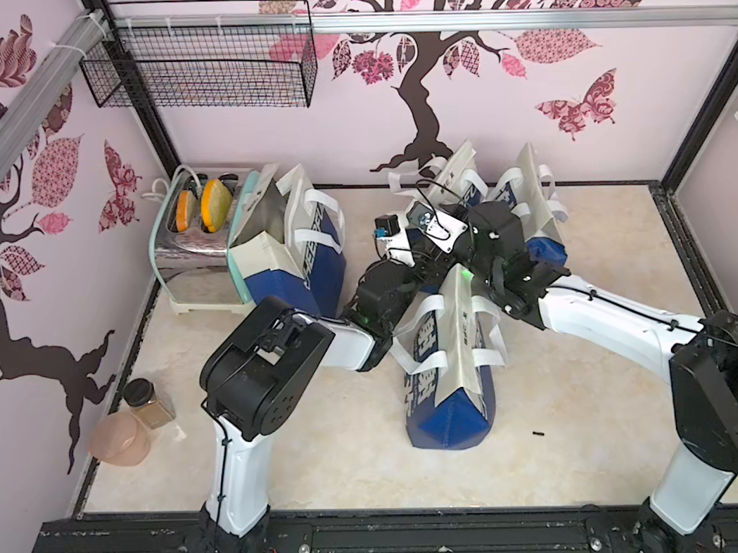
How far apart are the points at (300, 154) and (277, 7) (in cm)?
35.1
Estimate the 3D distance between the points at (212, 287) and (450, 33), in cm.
66.7
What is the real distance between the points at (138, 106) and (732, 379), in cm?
110.4
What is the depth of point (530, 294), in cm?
63.7
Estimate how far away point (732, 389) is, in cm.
50.0
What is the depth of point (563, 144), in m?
1.180
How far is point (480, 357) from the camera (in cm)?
70.5
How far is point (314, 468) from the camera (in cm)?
83.3
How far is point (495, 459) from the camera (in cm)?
83.9
